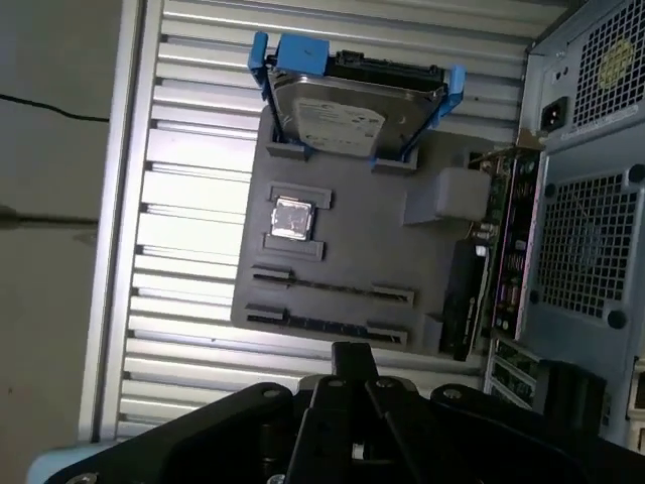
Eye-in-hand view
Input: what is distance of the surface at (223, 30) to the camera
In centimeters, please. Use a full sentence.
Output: Seen from the camera, the surface at (223, 30) lies at a depth of 36.7 cm.
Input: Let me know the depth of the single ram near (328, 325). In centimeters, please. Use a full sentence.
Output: From where the picture was taken, the single ram near (328, 325) is about 36.3 cm away.
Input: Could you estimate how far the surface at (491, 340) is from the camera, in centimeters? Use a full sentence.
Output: Looking through the camera, the surface at (491, 340) is about 36.4 cm away.
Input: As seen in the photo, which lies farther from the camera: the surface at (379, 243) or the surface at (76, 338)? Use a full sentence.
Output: Of the surface at (379, 243) and the surface at (76, 338), the one sitting further away is the surface at (76, 338).
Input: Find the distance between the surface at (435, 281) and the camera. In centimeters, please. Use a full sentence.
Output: From where the picture was taken, the surface at (435, 281) is about 36.6 cm away.
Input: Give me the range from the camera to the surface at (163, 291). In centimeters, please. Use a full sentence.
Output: The surface at (163, 291) lies at roughly 37.3 cm from the camera.
